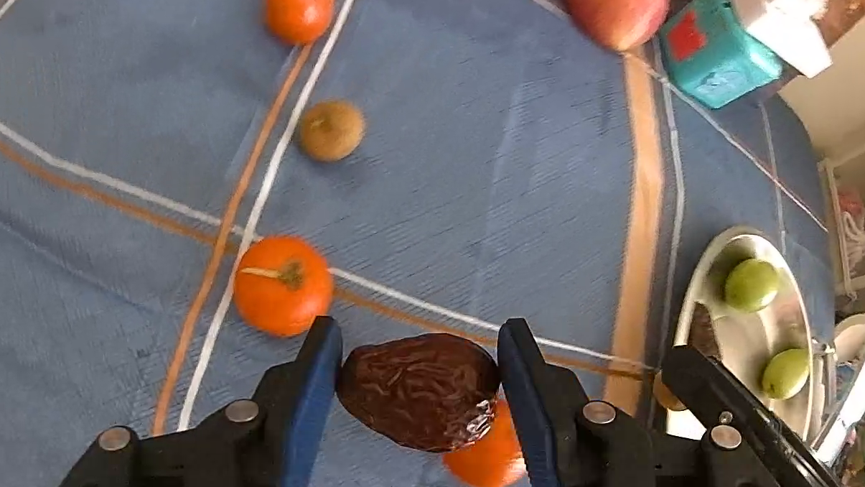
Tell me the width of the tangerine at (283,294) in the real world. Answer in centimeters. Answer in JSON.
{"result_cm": 3.6}

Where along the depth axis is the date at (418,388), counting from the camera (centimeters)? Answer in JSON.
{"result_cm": 10.4}

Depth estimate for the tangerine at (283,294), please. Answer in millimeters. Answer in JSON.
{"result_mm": 142}

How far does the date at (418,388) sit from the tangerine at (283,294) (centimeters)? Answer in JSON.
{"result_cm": 6.1}

